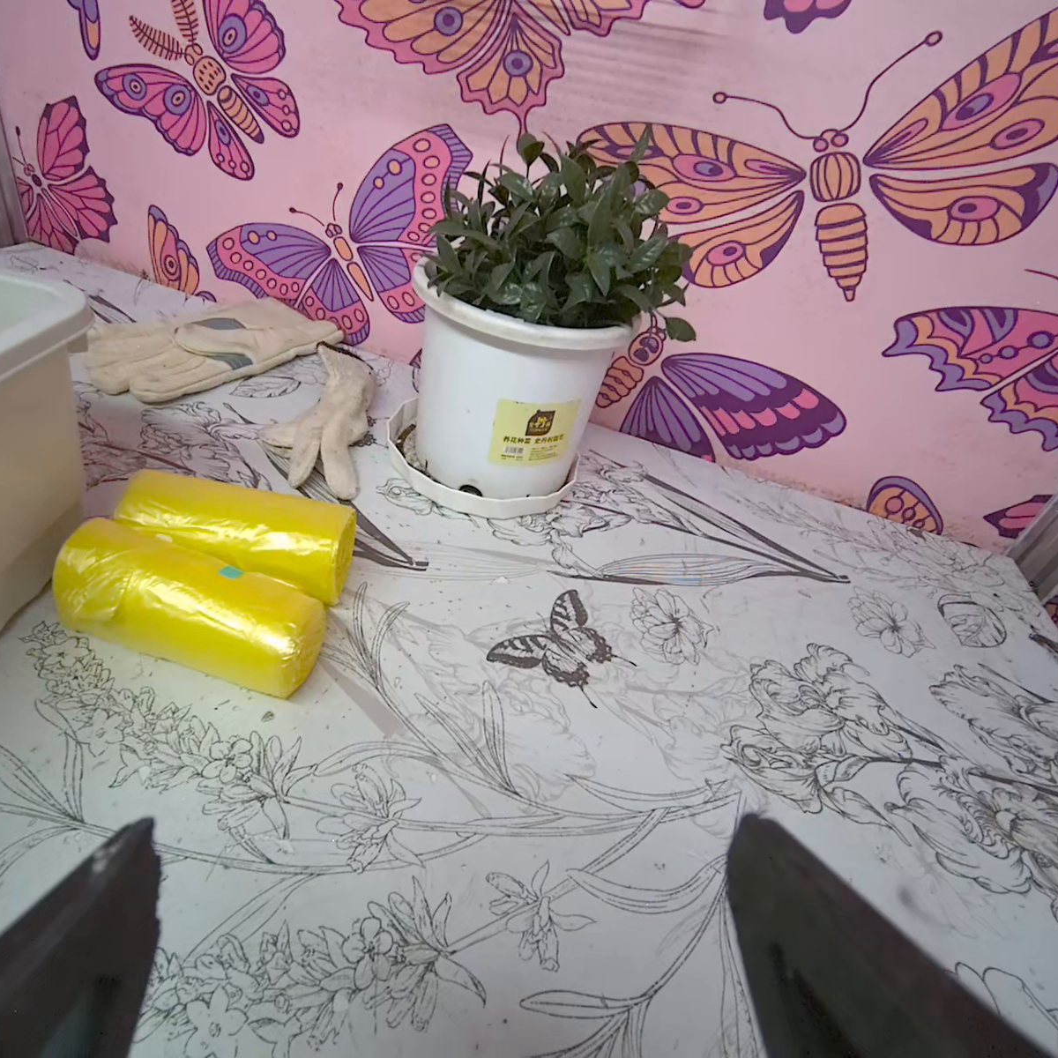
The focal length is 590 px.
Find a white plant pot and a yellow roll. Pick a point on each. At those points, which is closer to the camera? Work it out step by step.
White plant pot: pixel (510, 376), depth ≈ 39.9 cm
Yellow roll: pixel (146, 592), depth ≈ 29.3 cm
Depths: 29.3 < 39.9
Closer to the camera: yellow roll
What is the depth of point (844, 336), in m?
0.531
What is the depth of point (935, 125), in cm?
44.8
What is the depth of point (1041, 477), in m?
0.532
